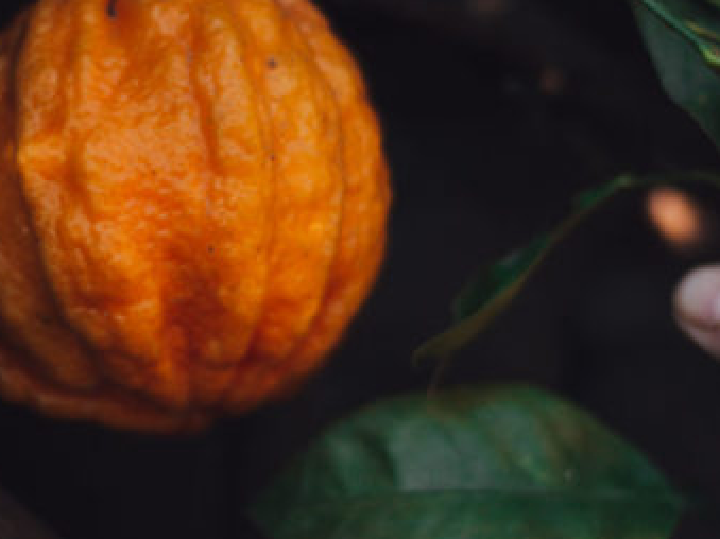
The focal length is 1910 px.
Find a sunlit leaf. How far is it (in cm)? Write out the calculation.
Position in the image: (472, 499)
Edges: (258, 499), (676, 503)
Apparent size = sqrt((676 - 258)**2 + (503 - 499)**2) = 418 px
Real size ~ 7.3 cm
Depth = focal length * real size / apparent size = 1910 * 7.3 / 418 = 33.4 cm
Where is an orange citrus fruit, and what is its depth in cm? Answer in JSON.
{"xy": [156, 194], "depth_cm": 29.5}
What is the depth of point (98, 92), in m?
0.298
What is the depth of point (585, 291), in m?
0.428
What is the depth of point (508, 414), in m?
0.346
